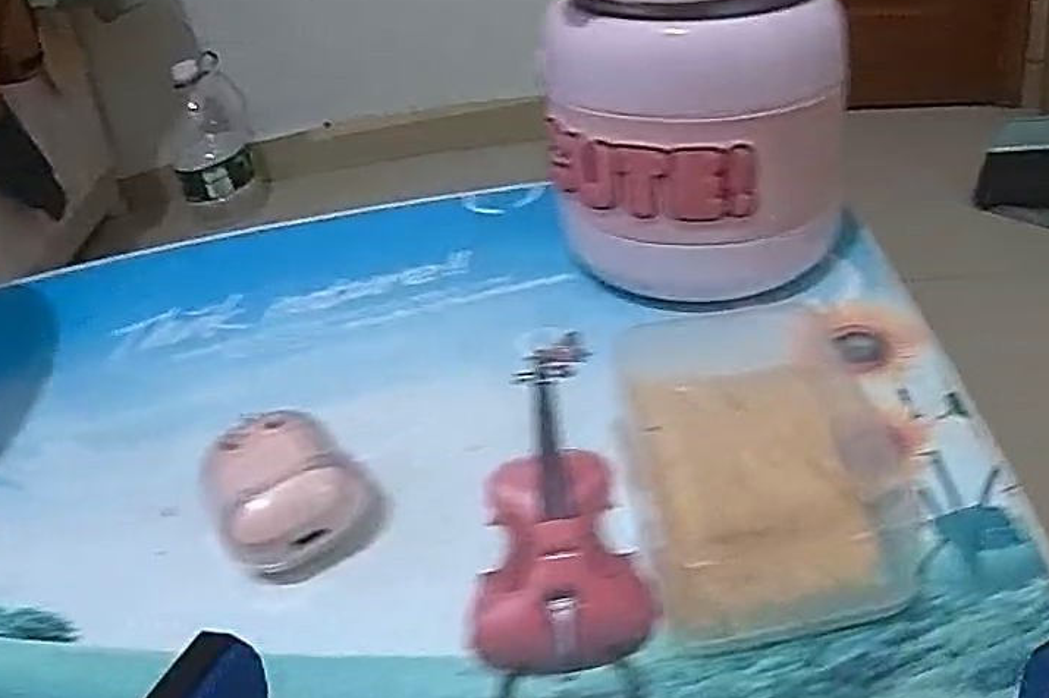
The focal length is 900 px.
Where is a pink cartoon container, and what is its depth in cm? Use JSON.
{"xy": [693, 32], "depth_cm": 25.2}
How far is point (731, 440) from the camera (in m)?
0.244
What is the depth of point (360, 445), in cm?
27.0
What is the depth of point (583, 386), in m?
0.284
